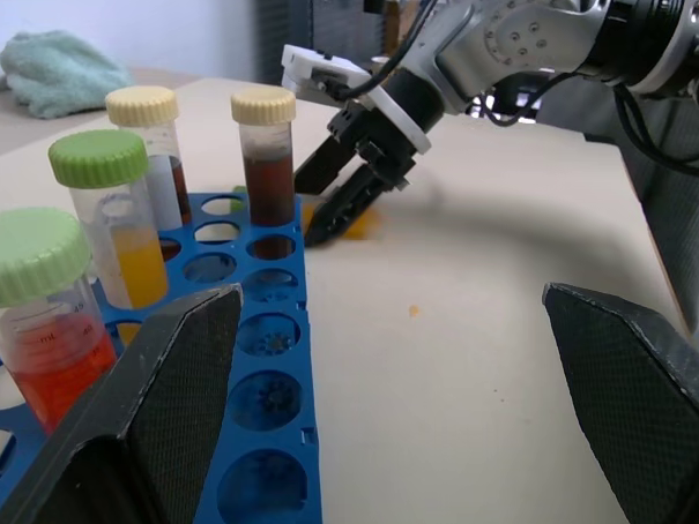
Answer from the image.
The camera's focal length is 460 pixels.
Depth of pixel x=430, y=309 from the viewer?
[1] 18 cm
[2] 45 cm
[3] 28 cm
[4] 70 cm
-> 3
What distance separates pixel x=170, y=351 from pixel x=125, y=253?
[1] 15 cm
[2] 22 cm
-> 1
Q: distance between pixel x=229, y=221 and pixel x=463, y=483?
[1] 4 cm
[2] 6 cm
[3] 11 cm
[4] 19 cm
-> 4
Would you say pixel x=463, y=483 is behind pixel x=404, y=269, depth-wise, from the camera's view?
[1] No
[2] Yes
-> 1
